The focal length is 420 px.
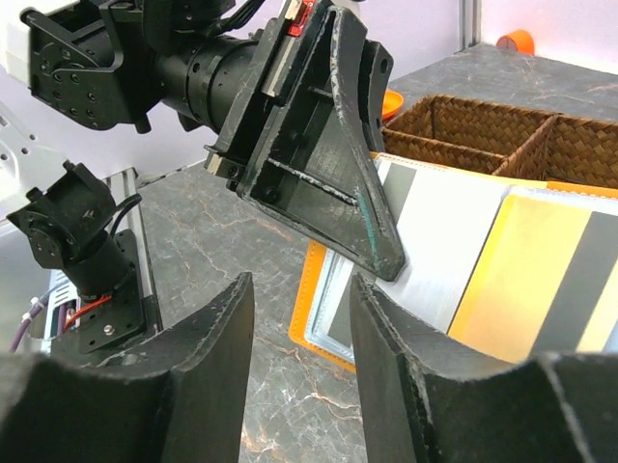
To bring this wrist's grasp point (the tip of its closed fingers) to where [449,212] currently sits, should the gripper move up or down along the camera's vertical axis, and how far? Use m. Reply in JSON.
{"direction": "up", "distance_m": 0.025}

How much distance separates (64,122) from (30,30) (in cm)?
47.9

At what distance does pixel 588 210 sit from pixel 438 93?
24.09 inches

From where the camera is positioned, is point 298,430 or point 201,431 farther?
point 298,430

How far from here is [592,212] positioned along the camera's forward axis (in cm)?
13.0

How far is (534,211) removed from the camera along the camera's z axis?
146 mm

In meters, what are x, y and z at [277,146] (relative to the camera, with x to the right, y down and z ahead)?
(-0.015, -0.041, 0.199)

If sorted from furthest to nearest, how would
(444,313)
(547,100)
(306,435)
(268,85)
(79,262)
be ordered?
(547,100) > (79,262) > (306,435) > (268,85) > (444,313)

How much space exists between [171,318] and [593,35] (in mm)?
731

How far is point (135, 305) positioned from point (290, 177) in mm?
321

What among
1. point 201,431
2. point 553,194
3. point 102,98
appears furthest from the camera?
point 102,98

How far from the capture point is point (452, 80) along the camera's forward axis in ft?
2.329

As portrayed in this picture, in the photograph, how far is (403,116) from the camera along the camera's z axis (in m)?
0.491

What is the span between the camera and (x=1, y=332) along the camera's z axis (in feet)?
1.591

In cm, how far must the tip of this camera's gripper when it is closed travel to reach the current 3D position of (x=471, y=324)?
6.7

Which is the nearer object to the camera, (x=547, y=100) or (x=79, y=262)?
(x=79, y=262)

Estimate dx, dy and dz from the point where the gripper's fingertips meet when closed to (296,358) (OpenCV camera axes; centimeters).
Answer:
(-0.8, 9.4, 21.6)

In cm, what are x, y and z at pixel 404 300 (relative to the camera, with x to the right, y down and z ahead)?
(4.0, 2.9, 17.7)

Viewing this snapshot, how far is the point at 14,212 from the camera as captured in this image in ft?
1.278

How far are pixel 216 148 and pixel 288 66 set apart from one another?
0.051 metres

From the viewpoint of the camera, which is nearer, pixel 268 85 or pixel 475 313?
pixel 475 313

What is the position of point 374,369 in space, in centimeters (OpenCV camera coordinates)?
(1.4, 3.0, 9.1)

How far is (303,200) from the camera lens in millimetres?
204

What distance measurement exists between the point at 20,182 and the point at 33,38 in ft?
0.558

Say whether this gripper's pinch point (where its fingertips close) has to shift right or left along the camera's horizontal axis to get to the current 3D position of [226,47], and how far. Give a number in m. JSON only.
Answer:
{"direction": "left", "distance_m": 0.043}

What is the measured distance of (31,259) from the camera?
58.9 cm

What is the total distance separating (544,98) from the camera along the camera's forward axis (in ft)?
1.959
